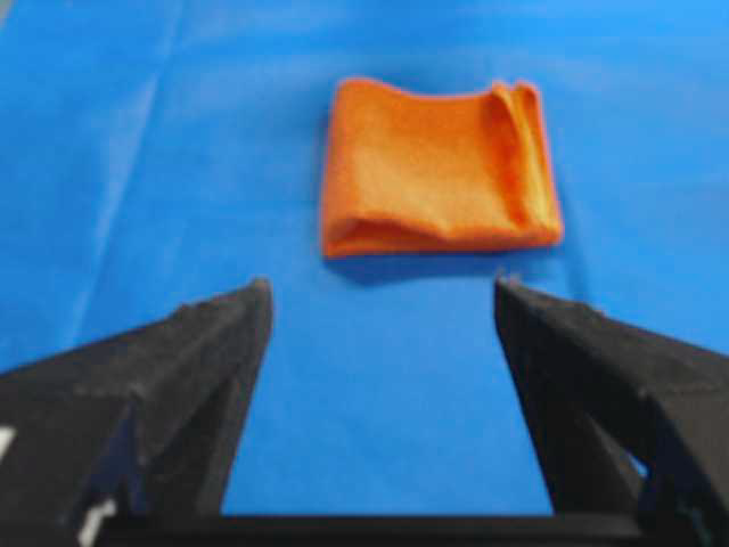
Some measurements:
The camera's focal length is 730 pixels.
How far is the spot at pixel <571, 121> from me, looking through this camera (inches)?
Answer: About 19.7 in.
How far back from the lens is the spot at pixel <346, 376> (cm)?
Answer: I'd estimate 37.5 cm.
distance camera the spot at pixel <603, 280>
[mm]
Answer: About 404 mm.
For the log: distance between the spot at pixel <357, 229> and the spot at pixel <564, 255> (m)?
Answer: Roughly 0.121 m in a straight line.
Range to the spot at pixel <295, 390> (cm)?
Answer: Somewhere near 37.2 cm.
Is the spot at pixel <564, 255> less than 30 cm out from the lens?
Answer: no
